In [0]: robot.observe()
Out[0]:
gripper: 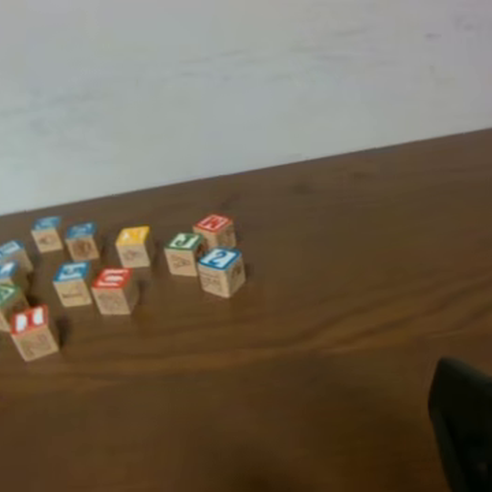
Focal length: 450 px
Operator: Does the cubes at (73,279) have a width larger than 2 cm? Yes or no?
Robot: yes
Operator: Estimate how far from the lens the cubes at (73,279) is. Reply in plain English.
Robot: The depth of the cubes at (73,279) is 40.2 cm.
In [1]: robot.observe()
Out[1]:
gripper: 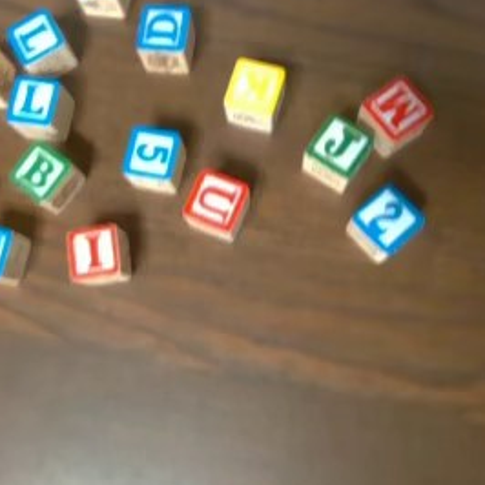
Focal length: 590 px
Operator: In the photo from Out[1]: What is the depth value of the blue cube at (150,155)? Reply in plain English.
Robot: Measured from the camera, the blue cube at (150,155) is 34.9 cm away.
